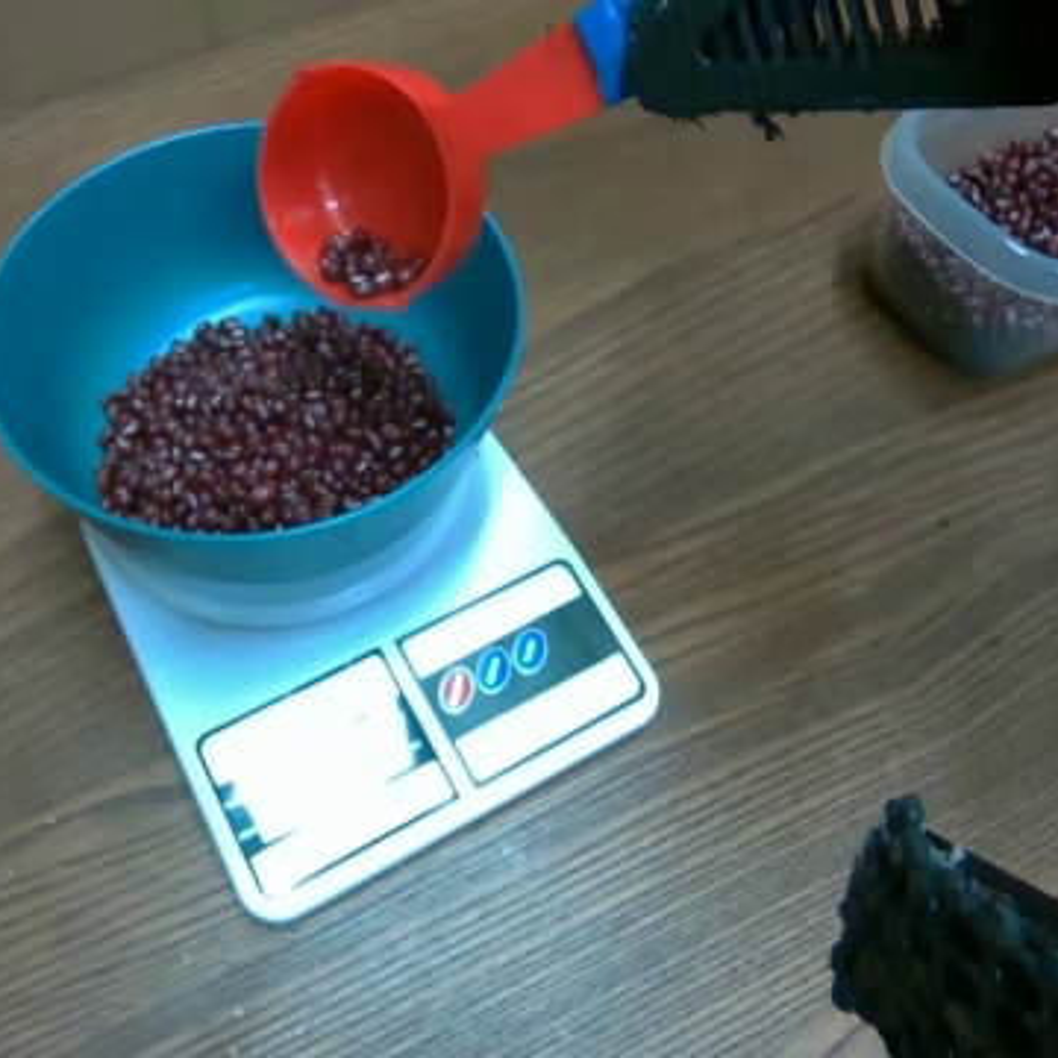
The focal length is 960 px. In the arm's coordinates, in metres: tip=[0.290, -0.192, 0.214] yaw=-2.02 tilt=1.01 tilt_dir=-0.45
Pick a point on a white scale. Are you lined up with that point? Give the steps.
White scale: pixel (386, 692)
Going straight down, the gripper lands at: (404, 1037)
Gap right in the image ~ -0.008 m
Gap up in the image ~ 0.099 m
Image right, in the arm's axes = (cos(yaw), sin(yaw)) = (cos(-2.02), sin(-2.02)) = (-0.434, -0.901)
Image up, in the arm's axes = (-sin(yaw), cos(yaw)) = (0.901, -0.434)
Move = gap right * image right + gap up * image up = -0.008 * (-0.434, -0.901) + 0.099 * (0.901, -0.434) = (0.093, -0.036) m
Goal = tip + move = (0.290, -0.192) + (0.093, -0.036) = (0.383, -0.228) m
Length of the move = sqrt(0.093**2 + (-0.036)**2) = 0.100 m
Lined up (within 0.02 m)? 0.100 >= 0.02, so no
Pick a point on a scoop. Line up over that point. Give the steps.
Scoop: pixel (380, 148)
Going straight down, the gripper lands at: (404, 1037)
Gap right in the image ~ -0.010 m
Gap up in the image ~ 0.202 m
Image right, in the arm's axes = (cos(yaw), sin(yaw)) = (cos(-2.02), sin(-2.02)) = (-0.434, -0.901)
Image up, in the arm's axes = (-sin(yaw), cos(yaw)) = (0.901, -0.434)
Move = gap right * image right + gap up * image up = -0.010 * (-0.434, -0.901) + 0.202 * (0.901, -0.434) = (0.186, -0.079) m
Goal = tip + move = (0.290, -0.192) + (0.186, -0.079) = (0.476, -0.271) m
Length of the move = sqrt(0.186**2 + (-0.079)**2) = 0.202 m
Lined up before the move (within 0.02 m)? 0.202 >= 0.02, so no
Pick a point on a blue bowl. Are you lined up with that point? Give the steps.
Blue bowl: pixel (145, 254)
Going straight down, the gripper lands at: (404, 1037)
Gap right in the image ~ -0.098 m
Gap up in the image ~ 0.246 m
Image right, in the arm's axes = (cos(yaw), sin(yaw)) = (cos(-2.02), sin(-2.02)) = (-0.434, -0.901)
Image up, in the arm's axes = (-sin(yaw), cos(yaw)) = (0.901, -0.434)
Move = gap right * image right + gap up * image up = -0.098 * (-0.434, -0.901) + 0.246 * (0.901, -0.434) = (0.264, -0.018) m
Goal = tip + move = (0.290, -0.192) + (0.264, -0.018) = (0.554, -0.210) m
Length of the move = sqrt(0.264**2 + (-0.018)**2) = 0.265 m
Lined up (within 0.02 m)? 0.265 >= 0.02, so no
